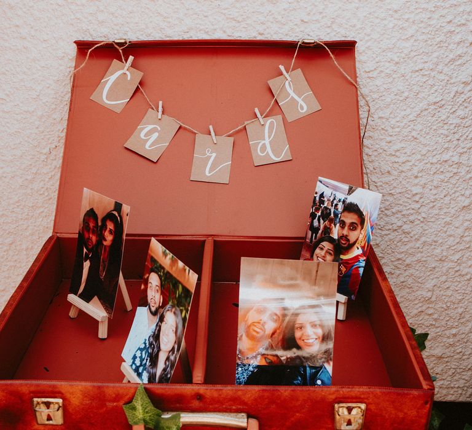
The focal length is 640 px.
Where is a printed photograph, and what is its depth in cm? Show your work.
Pixel: (160, 316)
Edge pixels: (149, 383), (171, 254)
Size in the image = sqrt((171 - 149)^2 + (383 - 254)^2) = 131 px
Actual size: about 14.8 cm
Depth = focal length * actual size / size in the image = 640 * 14.8 / 131 = 72.3 cm
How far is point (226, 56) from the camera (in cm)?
96.0
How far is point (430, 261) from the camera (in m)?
1.08
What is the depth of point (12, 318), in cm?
76.5
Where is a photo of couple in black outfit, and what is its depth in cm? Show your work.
Pixel: (99, 250)
Edge pixels: (94, 306), (103, 196)
Size in the image = sqrt((103 - 94)^2 + (306 - 196)^2) = 110 px
Actual size: about 13.8 cm
Depth = focal length * actual size / size in the image = 640 * 13.8 / 110 = 80.3 cm
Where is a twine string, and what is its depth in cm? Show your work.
Pixel: (270, 105)
Edge pixels: (73, 70), (368, 112)
Size in the image = sqrt((368 - 73)^2 + (112 - 70)^2) = 298 px
Actual size: about 44.2 cm
Depth = focal length * actual size / size in the image = 640 * 44.2 / 298 = 94.9 cm
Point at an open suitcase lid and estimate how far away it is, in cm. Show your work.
Pixel: (198, 107)
Edge pixels: (63, 153), (358, 121)
Size in the image = sqrt((358 - 63)^2 + (153 - 121)^2) = 297 px
Actual size: about 43.2 cm
Depth = focal length * actual size / size in the image = 640 * 43.2 / 297 = 93.1 cm
